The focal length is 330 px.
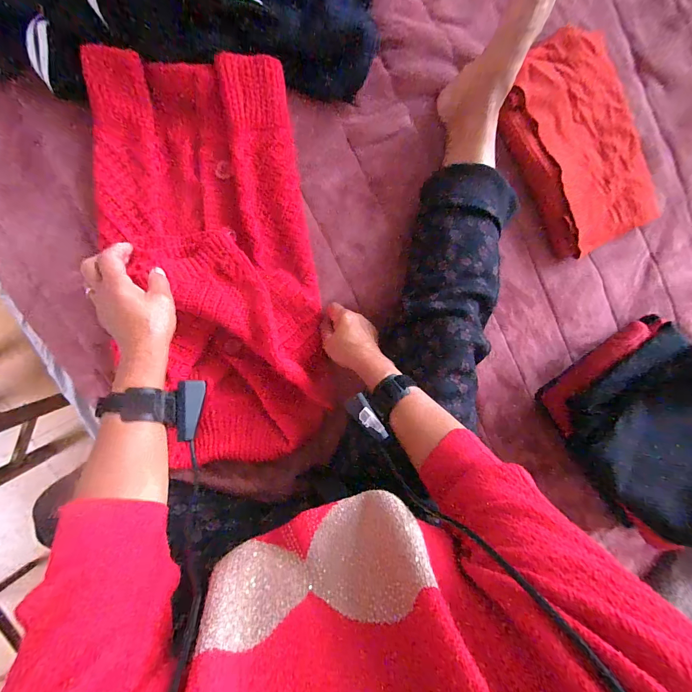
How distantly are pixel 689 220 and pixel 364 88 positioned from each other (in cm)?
62.4

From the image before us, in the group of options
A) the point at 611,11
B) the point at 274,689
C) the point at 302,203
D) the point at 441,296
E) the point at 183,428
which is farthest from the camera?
the point at 611,11

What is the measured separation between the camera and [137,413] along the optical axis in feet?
1.135

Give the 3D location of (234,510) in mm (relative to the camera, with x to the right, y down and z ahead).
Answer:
(-160, 237, 475)

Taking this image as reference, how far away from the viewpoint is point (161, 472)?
13.92 inches

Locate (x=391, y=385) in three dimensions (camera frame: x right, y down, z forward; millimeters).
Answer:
(59, 52, 426)

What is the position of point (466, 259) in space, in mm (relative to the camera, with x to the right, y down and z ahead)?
(168, -120, 461)

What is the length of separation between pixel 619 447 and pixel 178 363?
2.382 ft

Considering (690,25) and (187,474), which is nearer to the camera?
(187,474)

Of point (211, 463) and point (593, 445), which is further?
point (593, 445)

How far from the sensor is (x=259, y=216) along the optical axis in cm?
49.3

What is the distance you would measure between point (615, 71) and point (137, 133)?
75.7 centimetres

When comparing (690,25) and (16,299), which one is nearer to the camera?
(16,299)

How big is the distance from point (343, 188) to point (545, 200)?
1.061 ft

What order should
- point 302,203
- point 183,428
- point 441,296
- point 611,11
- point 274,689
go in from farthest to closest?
point 611,11 > point 302,203 > point 441,296 > point 183,428 > point 274,689

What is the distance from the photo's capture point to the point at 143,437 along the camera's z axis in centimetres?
34.6

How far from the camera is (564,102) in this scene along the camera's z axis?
52.4 cm

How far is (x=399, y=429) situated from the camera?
40.9cm

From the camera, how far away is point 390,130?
524 mm

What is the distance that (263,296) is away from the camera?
477 millimetres

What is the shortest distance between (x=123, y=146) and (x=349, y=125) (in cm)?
32.5

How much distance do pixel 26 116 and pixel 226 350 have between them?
0.404m

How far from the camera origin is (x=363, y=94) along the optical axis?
0.508 metres
